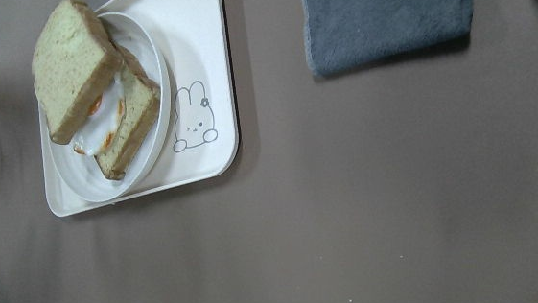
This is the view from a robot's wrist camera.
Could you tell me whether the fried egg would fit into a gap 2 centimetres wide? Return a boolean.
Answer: False
